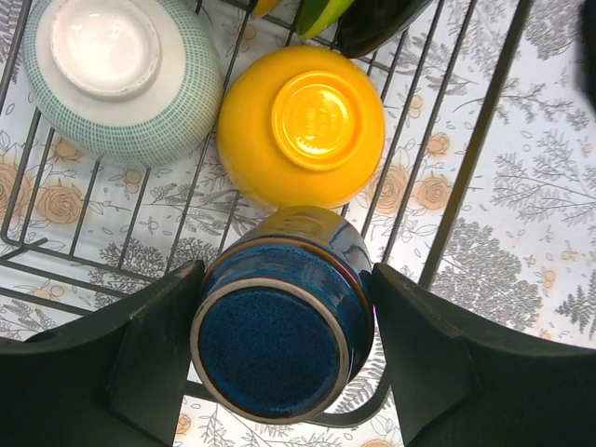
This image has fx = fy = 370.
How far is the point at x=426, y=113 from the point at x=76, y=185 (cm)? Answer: 26.5
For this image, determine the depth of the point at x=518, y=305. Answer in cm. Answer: 32.5
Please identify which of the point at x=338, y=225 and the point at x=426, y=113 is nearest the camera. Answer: point at x=338, y=225
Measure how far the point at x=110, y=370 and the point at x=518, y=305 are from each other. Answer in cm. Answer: 35.1
